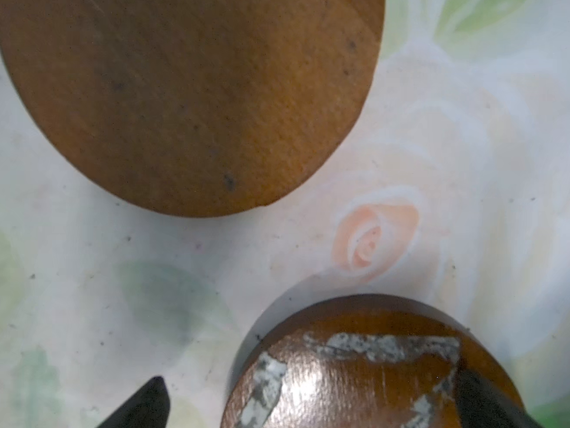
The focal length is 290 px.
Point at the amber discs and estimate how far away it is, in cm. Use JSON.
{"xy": [182, 74], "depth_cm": 8.5}
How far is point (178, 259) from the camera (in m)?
0.103
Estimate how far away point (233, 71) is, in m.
0.084
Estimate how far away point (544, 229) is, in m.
0.096
